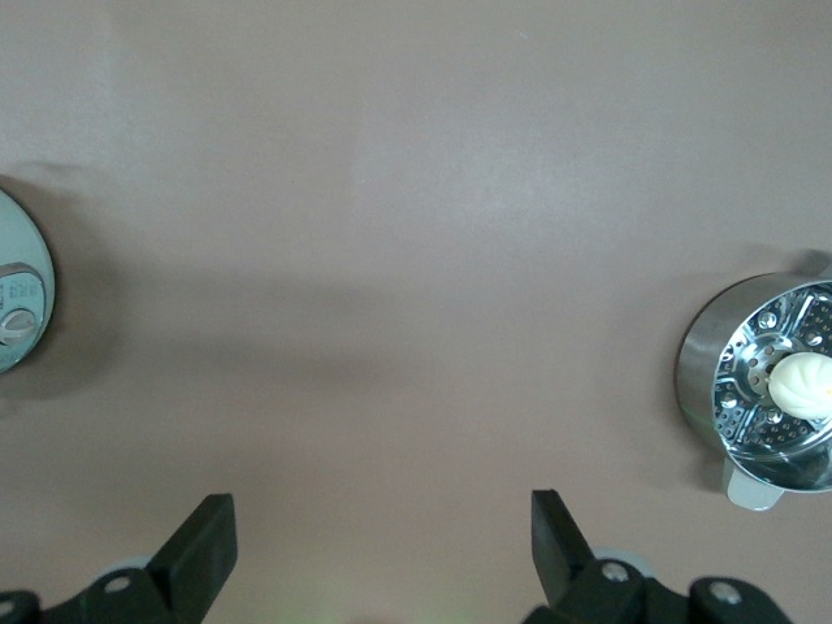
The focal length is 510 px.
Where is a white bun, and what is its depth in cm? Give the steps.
Pixel: (800, 384)
Edge pixels: (799, 352), (799, 417)
Size in the image = 417 − 352 = 65 px
Actual size ≈ 7.6 cm
Depth = focal length × actual size ÷ size in the image = 510 × 7.6 ÷ 65 = 59.6 cm
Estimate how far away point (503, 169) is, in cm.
57.1
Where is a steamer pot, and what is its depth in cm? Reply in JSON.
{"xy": [702, 377], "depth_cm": 55.2}
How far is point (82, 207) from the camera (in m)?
0.58
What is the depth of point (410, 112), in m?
0.56
